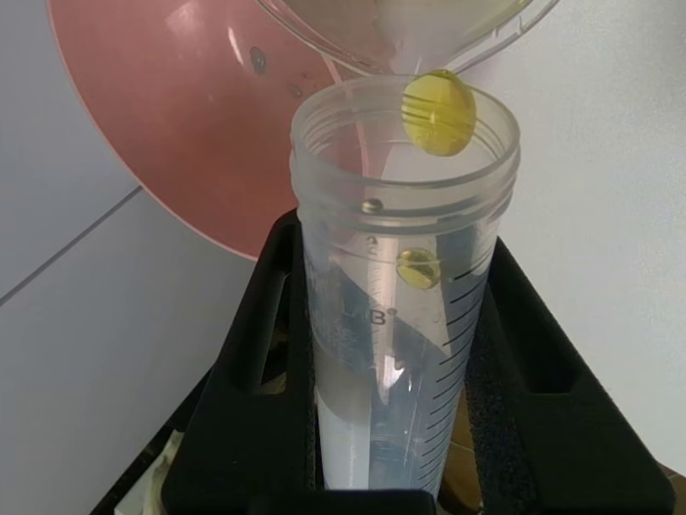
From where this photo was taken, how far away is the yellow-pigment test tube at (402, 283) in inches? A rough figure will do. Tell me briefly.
The depth is 3 in.
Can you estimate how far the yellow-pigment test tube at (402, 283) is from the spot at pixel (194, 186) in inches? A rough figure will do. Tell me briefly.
I get 8 in.
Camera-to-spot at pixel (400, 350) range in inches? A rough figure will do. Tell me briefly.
Estimated at 4 in.
